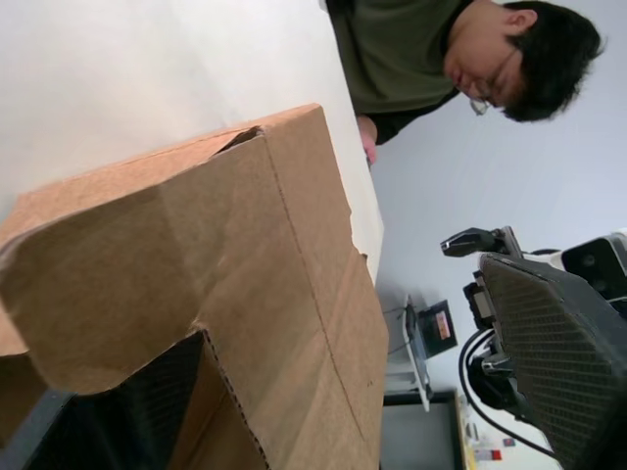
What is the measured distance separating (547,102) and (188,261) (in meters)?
0.930

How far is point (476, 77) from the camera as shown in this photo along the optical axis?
0.851 m

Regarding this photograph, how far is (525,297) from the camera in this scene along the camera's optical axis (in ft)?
0.261

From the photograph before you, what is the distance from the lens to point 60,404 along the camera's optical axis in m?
0.056

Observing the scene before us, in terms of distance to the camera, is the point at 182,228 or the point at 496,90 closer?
the point at 182,228

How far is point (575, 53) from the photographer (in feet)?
2.489

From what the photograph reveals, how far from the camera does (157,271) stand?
65mm

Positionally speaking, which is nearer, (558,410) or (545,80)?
(558,410)

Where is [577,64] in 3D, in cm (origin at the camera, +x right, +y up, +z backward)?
(52.7, 33.5, -76.3)

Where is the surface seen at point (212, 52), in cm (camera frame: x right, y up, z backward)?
(-6.4, 11.2, -24.0)

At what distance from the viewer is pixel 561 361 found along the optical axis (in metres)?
0.067

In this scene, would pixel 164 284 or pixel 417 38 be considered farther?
pixel 417 38

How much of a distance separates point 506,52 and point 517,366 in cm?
90.1

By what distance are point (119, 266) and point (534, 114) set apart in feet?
3.129

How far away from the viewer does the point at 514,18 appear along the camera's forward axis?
79.4cm

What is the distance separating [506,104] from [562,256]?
2.268 ft

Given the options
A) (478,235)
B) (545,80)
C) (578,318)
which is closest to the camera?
(578,318)

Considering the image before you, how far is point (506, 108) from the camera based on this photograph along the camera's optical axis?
0.853 metres

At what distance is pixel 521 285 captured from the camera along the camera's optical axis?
81mm

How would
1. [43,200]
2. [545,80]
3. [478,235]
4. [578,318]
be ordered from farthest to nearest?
[545,80], [478,235], [43,200], [578,318]

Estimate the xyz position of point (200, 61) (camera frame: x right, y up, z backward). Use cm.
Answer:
(-6.7, 10.0, -22.6)

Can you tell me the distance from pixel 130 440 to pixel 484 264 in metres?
0.089

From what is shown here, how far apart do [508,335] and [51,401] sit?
90 mm
